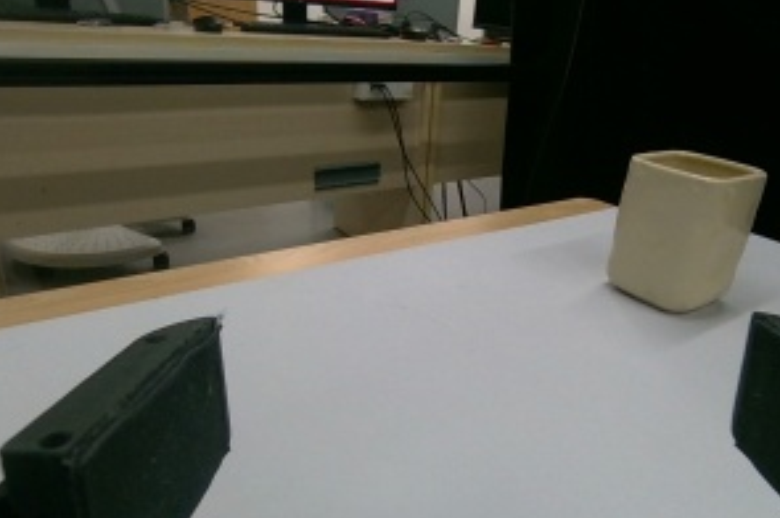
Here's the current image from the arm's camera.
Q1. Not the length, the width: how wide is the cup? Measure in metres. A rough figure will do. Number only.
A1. 0.10

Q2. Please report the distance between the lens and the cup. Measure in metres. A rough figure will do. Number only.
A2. 0.40

